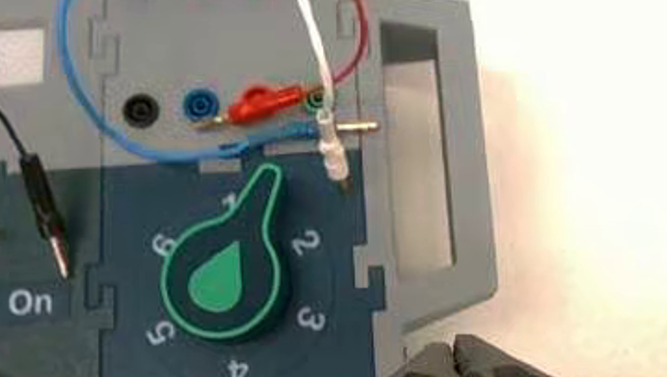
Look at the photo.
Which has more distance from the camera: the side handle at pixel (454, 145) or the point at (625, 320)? The point at (625, 320)
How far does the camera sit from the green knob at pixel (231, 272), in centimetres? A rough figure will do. Approx. 28 cm
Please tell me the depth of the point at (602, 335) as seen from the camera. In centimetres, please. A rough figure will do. Approx. 35 cm
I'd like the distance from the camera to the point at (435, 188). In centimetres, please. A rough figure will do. Approx. 38 cm
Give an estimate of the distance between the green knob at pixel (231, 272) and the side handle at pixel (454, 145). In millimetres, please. Approx. 99 mm
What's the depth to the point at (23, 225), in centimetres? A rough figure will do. Approx. 31 cm
